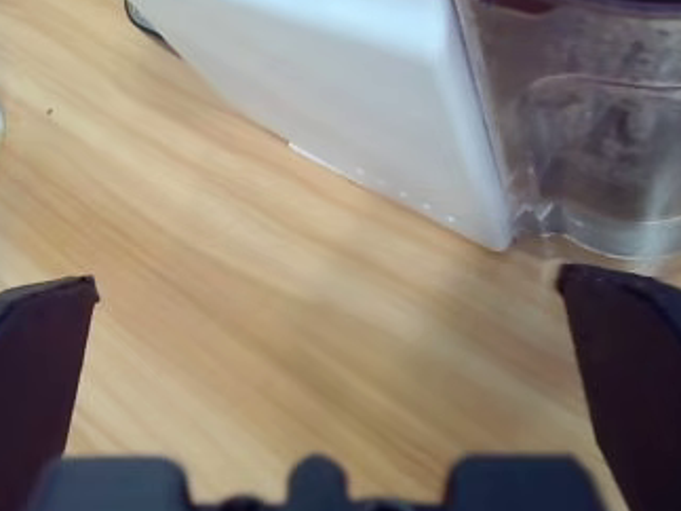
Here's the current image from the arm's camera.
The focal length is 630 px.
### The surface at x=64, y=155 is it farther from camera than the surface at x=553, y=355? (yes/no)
yes

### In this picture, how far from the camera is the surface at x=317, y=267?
30.4cm

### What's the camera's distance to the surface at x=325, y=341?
29.1cm

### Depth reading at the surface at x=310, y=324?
29.6cm

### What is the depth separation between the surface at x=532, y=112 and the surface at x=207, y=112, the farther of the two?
20.0cm

